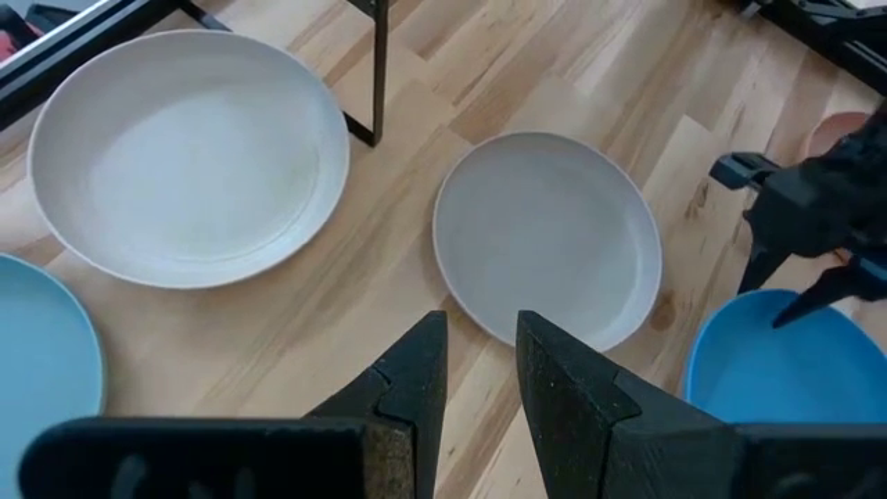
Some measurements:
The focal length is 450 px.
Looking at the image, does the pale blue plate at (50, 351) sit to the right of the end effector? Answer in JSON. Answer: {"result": false}
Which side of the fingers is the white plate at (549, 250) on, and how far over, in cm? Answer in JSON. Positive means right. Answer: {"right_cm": 7.3}
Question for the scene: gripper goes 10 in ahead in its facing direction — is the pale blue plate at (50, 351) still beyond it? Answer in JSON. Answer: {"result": false}
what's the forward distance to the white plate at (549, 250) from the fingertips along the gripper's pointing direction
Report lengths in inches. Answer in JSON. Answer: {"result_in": 9.8}
